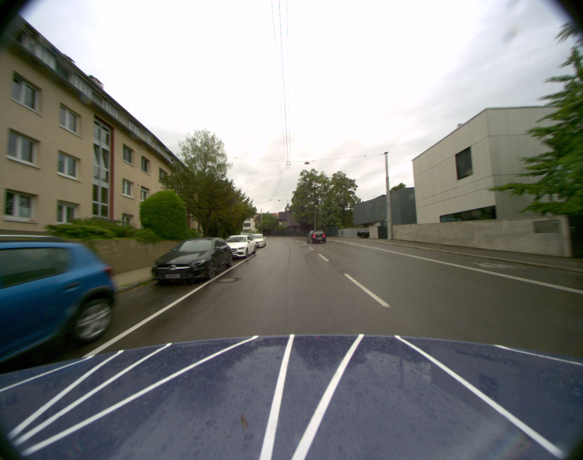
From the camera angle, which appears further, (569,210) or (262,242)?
(262,242)

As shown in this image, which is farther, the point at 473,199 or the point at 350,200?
the point at 350,200

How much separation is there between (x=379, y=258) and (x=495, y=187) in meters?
7.57

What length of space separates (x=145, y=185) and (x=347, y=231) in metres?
26.2

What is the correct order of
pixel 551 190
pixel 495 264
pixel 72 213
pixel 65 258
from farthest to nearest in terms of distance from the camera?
pixel 72 213
pixel 551 190
pixel 495 264
pixel 65 258

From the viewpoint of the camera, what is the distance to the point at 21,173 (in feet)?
31.4

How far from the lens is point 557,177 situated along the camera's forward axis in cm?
941

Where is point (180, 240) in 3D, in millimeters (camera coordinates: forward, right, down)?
(11771, -6452, 490)

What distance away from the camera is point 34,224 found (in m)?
10.1

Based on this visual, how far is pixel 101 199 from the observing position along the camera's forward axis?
15.0 meters

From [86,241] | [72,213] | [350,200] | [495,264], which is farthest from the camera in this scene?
[350,200]

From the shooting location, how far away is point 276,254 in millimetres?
15038

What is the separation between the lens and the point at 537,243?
7.96 metres

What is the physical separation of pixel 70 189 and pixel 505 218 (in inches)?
964

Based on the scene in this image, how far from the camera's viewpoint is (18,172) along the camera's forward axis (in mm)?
9459

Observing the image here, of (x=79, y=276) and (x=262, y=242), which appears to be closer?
(x=79, y=276)

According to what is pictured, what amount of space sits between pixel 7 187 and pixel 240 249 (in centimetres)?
1045

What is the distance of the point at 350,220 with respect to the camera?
1685 inches

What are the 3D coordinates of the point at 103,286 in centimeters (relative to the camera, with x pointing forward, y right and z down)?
(330, -305, 87)

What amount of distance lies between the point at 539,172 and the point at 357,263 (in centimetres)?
853

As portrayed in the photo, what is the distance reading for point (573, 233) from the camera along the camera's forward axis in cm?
699

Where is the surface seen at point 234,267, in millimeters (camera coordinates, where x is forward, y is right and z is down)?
(10087, -2860, 1744)

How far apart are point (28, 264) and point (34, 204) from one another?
12.5 metres
